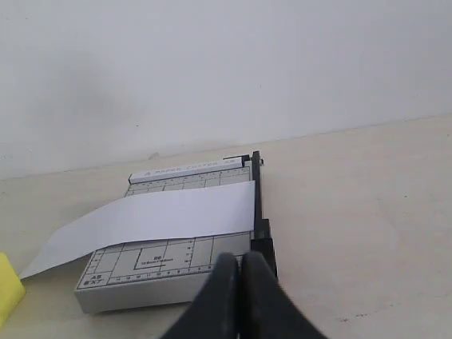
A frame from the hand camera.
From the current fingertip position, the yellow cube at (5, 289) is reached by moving 24.5cm to the left, 18.8cm down and 25.2cm forward.
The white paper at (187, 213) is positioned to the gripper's left.
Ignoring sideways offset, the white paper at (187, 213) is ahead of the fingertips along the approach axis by 32.3cm.
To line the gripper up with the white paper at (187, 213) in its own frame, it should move 6.1cm to the left and 13.6cm down.
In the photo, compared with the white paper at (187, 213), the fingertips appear lower.
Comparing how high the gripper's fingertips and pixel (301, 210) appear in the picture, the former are lower.
